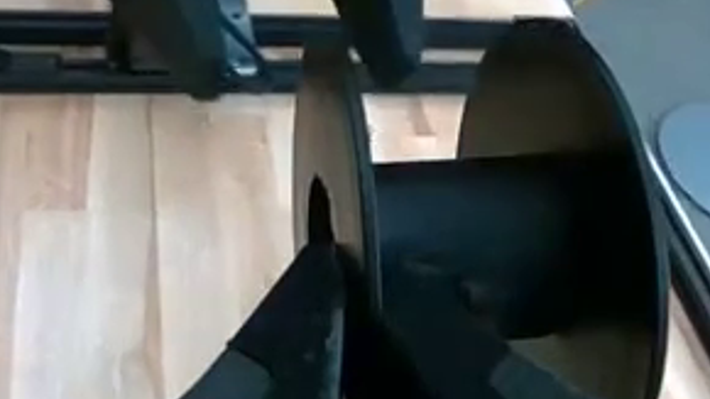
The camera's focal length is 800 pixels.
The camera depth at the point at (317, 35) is 26 in.
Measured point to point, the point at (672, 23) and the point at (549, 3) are 65 in apart.
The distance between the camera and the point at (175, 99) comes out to 24 in.
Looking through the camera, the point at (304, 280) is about 4 in away.
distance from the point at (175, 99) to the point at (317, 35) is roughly 5 in
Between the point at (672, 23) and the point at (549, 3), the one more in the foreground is the point at (549, 3).
